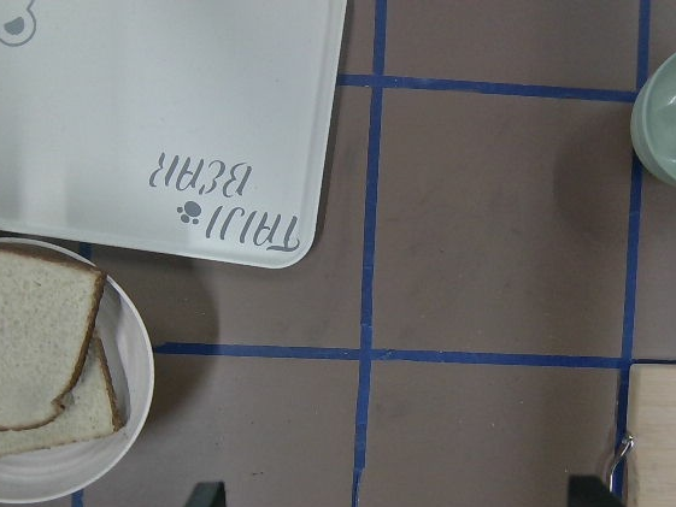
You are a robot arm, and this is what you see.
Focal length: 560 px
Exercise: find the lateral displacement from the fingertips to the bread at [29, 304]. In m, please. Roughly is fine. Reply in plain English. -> The lateral offset of the bread at [29, 304] from the gripper fingertips is 0.24m left.
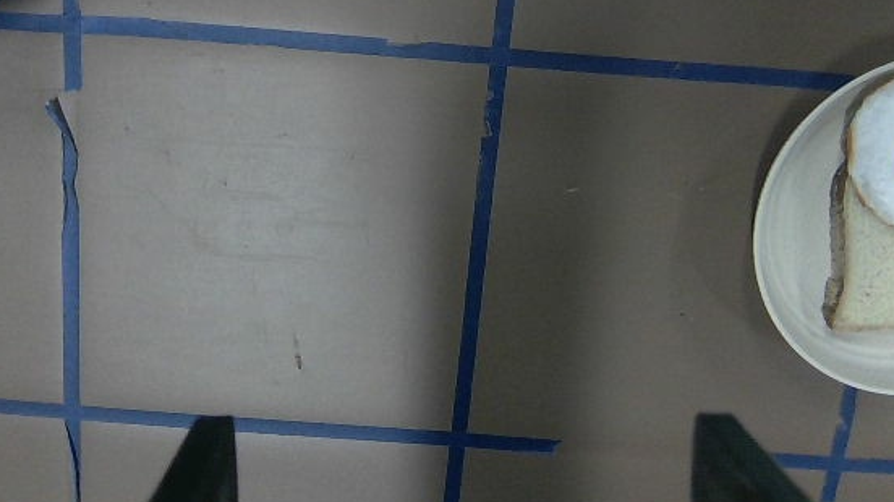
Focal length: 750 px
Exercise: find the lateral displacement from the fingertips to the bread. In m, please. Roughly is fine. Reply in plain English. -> The lateral offset of the bread from the gripper fingertips is 0.26m right.
